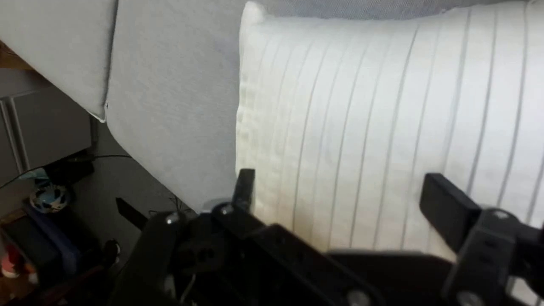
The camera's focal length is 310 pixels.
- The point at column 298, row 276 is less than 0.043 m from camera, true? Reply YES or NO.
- NO
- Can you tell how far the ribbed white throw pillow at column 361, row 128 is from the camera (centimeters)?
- It's 17.9 cm away.
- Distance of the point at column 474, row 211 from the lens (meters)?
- Close to 0.123 m.
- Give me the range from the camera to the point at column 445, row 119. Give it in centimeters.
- That's 16.0 cm.
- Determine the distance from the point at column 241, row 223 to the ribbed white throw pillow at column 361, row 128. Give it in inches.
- About 4.0 in apart.
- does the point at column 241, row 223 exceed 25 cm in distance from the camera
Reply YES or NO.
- NO
